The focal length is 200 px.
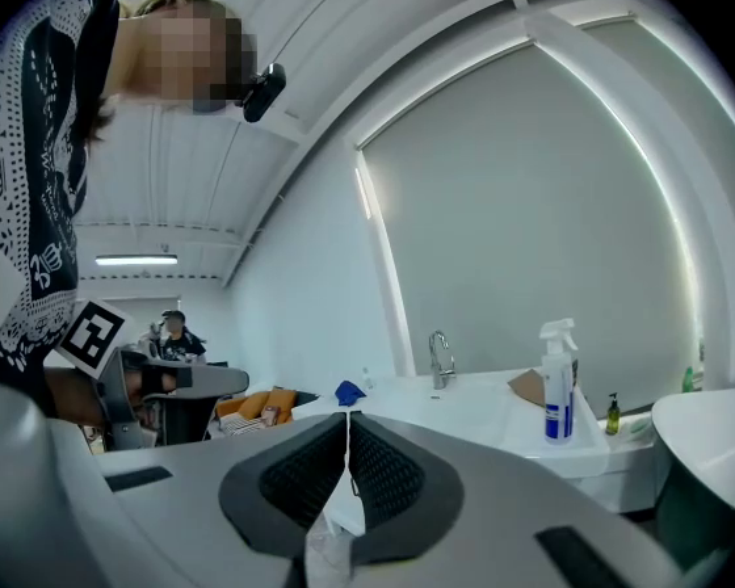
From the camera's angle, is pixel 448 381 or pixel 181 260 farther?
pixel 181 260

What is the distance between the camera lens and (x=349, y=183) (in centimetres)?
135.5

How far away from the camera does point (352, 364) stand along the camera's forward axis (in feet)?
4.08

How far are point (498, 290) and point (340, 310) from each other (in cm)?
95.2

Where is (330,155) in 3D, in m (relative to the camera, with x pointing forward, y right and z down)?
(1.522, -0.299, -1.209)

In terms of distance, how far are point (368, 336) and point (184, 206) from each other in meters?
2.69

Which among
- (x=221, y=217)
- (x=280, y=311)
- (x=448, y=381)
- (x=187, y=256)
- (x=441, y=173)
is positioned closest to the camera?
(x=448, y=381)

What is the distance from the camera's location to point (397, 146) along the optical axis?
50.38 inches

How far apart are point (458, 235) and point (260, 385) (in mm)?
2690

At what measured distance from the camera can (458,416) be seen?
0.52 m

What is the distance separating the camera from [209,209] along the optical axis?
199.5 cm

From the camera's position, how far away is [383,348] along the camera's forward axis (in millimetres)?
1082

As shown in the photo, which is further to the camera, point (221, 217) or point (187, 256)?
point (187, 256)

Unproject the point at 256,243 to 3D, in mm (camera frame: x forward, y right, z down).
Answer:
(2559, -1581, -761)

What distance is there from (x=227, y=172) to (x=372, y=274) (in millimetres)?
1966

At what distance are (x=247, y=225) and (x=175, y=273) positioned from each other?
227.8 cm

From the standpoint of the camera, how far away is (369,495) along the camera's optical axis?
0.07 meters

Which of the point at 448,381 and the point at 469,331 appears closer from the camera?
the point at 448,381

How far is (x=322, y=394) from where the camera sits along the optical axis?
1.44 meters

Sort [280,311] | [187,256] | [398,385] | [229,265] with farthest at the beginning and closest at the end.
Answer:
1. [229,265]
2. [187,256]
3. [280,311]
4. [398,385]

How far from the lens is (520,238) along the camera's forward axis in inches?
32.18

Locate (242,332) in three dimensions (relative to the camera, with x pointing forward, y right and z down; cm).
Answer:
(298.1, -218.1, 64.7)

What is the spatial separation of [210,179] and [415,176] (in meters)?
2.08
